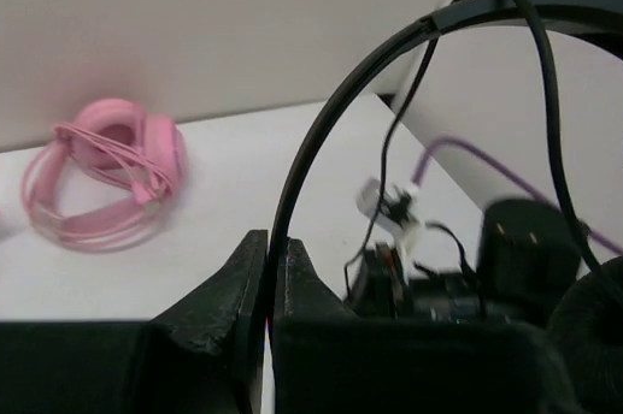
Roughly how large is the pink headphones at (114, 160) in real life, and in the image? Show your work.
True size: about 19.2 cm
Edges: (60, 242), (145, 114)
Apparent size = sqrt((145 - 60)^2 + (242 - 114)^2) = 154 px
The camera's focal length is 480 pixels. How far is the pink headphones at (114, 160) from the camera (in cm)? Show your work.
Distance from the camera = focal length * true size / apparent size = 480 * 19.2 / 154 = 59.8 cm
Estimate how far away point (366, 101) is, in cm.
95.7
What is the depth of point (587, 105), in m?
0.69
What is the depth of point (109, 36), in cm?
58.9
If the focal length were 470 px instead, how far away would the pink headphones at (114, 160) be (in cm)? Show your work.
Distance from the camera = focal length * true size / apparent size = 470 * 19.2 / 154 = 58.6 cm
